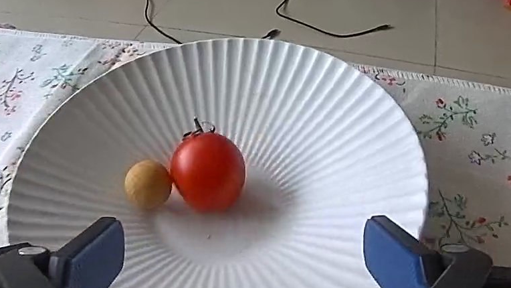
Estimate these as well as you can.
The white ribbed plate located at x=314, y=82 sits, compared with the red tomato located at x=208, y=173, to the right in the photo.
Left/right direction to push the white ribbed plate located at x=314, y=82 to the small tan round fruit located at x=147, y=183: left.
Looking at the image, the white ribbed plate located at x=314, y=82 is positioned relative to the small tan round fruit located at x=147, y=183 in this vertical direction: up.
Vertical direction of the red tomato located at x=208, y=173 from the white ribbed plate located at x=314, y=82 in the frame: down
